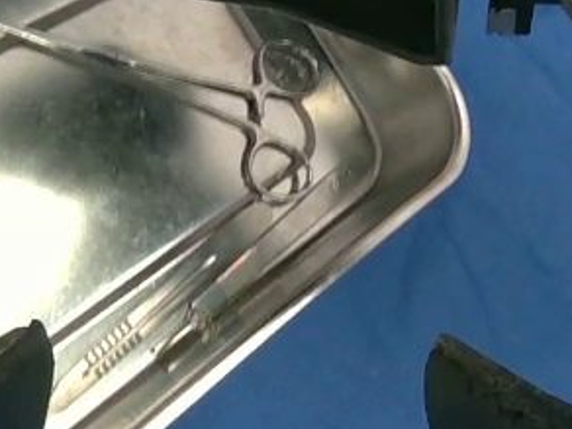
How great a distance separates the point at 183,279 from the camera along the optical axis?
0.887 feet

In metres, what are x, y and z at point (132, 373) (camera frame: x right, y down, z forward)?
(-0.052, 0.053, 0.254)

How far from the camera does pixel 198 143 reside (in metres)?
0.284

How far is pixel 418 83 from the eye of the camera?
29.8cm

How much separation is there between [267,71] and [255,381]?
120 millimetres

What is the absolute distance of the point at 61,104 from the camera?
10.29 inches

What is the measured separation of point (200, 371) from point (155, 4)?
141mm

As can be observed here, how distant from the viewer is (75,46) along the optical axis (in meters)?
0.268

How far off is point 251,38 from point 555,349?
0.192 meters

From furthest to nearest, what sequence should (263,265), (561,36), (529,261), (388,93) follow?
(561,36) → (529,261) → (388,93) → (263,265)

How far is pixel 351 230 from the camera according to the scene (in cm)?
29.9

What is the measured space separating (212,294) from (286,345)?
0.035 m

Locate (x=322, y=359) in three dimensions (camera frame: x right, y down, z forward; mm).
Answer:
(13, 55, 290)

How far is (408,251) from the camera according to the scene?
0.320 m

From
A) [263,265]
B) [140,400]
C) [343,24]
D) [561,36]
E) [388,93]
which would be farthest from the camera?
[561,36]

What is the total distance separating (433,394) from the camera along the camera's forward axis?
143mm

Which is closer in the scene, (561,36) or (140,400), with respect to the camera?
(140,400)

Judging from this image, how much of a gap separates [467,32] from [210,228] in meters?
0.162

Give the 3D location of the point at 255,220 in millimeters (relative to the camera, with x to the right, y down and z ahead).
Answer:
(-12, 2, 289)

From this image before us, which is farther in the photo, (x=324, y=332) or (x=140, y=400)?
(x=324, y=332)

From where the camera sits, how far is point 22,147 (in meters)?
0.252

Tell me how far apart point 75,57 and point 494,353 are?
209 millimetres

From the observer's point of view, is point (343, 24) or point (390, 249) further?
point (390, 249)
